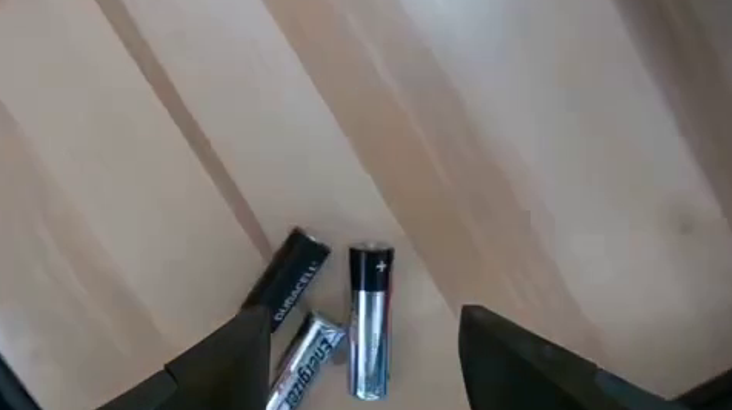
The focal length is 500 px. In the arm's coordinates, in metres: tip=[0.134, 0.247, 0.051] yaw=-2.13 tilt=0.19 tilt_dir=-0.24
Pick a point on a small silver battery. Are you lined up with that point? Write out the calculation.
Small silver battery: at (372, 255)
Where the gripper would land: (360, 277)
Gap right in the image: about 0.003 m
Gap up in the image: about 0.007 m
Image right, in the arm's axes = (cos(yaw), sin(yaw)) = (cos(-2.13), sin(-2.13)) = (-0.531, -0.848)
Image up, in the arm's axes = (-sin(yaw), cos(yaw)) = (0.848, -0.531)
Move = gap right * image right + gap up * image up = 0.003 * (-0.531, -0.848) + 0.007 * (0.848, -0.531) = (0.004, -0.006) m
New position = tip + move = (0.134, 0.247) + (0.004, -0.006) = (0.138, 0.241) m
Length of the move = sqrt(0.004^2 + (-0.006)^2) = 0.007 m
Lined up (within 0.02 m)? 0.007 < 0.02, so yes
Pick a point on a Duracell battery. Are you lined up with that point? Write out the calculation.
Duracell battery: at (300, 255)
Where the gripper would land: (360, 277)
Gap right in the image: about -0.019 m
Gap up in the image: about 0.006 m
Image right, in the arm's axes = (cos(yaw), sin(yaw)) = (cos(-2.13), sin(-2.13)) = (-0.531, -0.848)
Image up, in the arm's axes = (-sin(yaw), cos(yaw)) = (0.848, -0.531)
Move = gap right * image right + gap up * image up = -0.019 * (-0.531, -0.848) + 0.006 * (0.848, -0.531) = (0.015, 0.013) m
New position = tip + move = (0.134, 0.247) + (0.015, 0.013) = (0.149, 0.260) m
Length of the move = sqrt(0.015^2 + 0.013^2) = 0.01985 m
Lined up (within 0.02 m)? 0.01985 < 0.02, so yes
